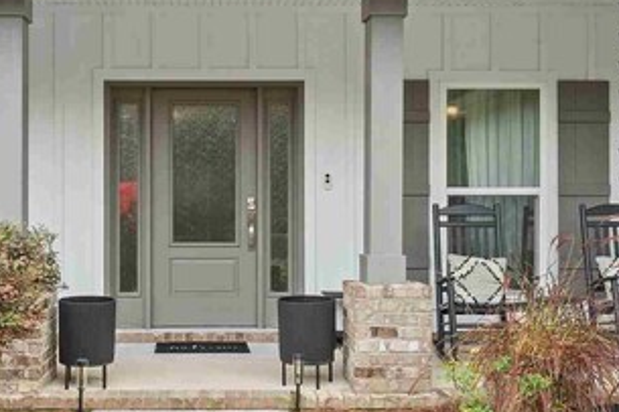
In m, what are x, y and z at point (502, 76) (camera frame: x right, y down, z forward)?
(1.51, -1.03, 7.15)

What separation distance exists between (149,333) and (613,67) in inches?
166

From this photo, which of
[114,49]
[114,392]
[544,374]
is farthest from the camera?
[114,49]

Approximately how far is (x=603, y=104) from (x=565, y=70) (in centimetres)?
41

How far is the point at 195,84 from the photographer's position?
22.2ft

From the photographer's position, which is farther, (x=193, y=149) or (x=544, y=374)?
(x=193, y=149)

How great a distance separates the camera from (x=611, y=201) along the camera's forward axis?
725cm

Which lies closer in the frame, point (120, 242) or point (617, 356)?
point (617, 356)

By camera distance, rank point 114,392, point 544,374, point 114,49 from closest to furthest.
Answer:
point 544,374 < point 114,392 < point 114,49

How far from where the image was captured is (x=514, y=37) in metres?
7.16

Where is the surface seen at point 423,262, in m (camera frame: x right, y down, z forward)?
(0.89, 0.45, 7.04)

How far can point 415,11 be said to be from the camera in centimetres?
701

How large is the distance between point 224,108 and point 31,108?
1509 mm

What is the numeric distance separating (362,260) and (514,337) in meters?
1.40

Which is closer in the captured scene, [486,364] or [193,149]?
[486,364]

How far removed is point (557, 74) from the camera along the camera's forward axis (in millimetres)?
7177

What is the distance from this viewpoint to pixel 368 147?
5367 mm

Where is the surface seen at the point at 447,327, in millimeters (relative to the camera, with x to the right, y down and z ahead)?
(1028, 919, 6725)

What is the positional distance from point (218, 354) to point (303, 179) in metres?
1.58

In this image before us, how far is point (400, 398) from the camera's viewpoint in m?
5.06

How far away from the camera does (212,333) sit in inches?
260

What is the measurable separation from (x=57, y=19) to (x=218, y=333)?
275cm

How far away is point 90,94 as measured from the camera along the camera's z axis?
21.8 ft
